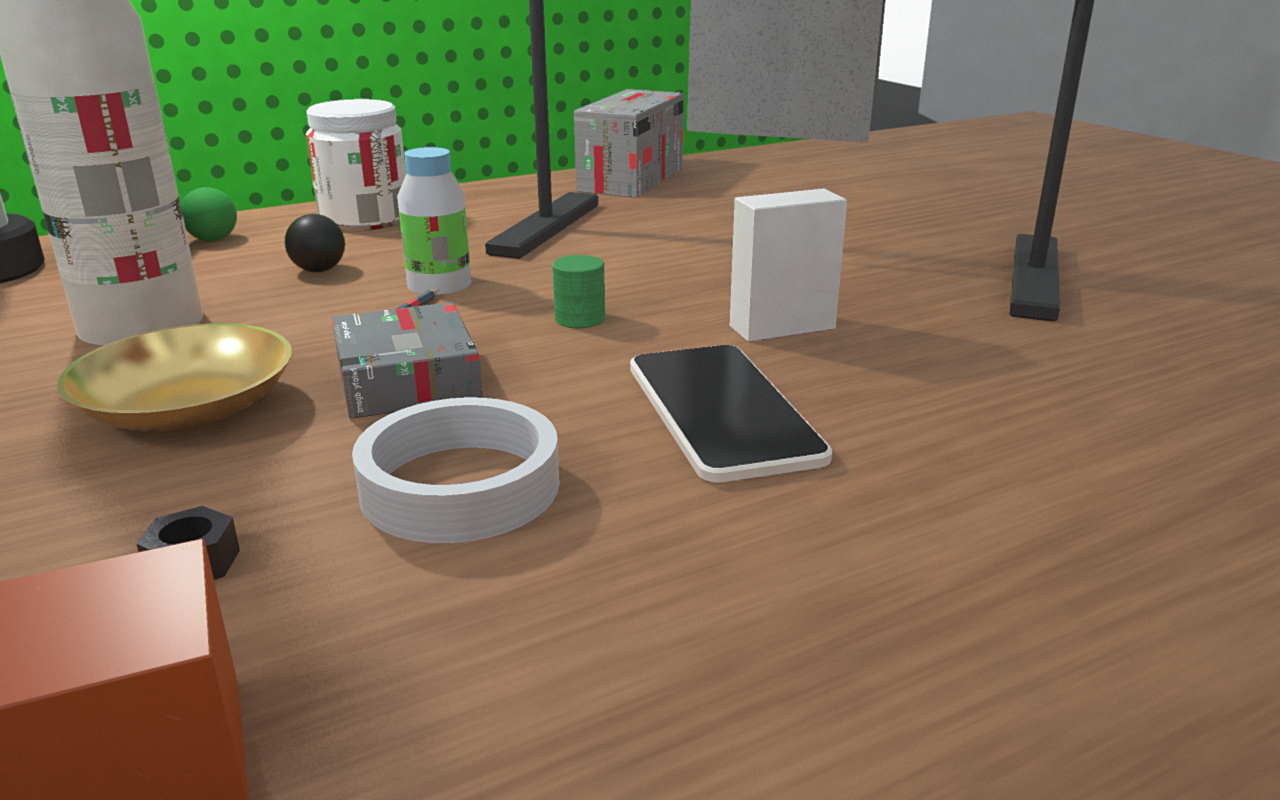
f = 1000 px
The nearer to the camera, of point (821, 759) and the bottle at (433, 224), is point (821, 759).
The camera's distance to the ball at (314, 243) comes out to 28.3in.
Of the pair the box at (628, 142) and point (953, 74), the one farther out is point (953, 74).
